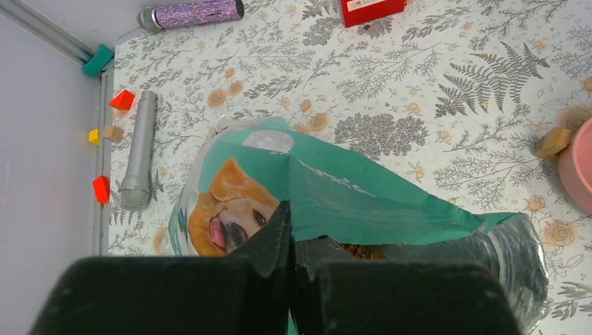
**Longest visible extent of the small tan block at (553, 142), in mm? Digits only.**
42

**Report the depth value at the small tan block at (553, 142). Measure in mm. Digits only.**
331

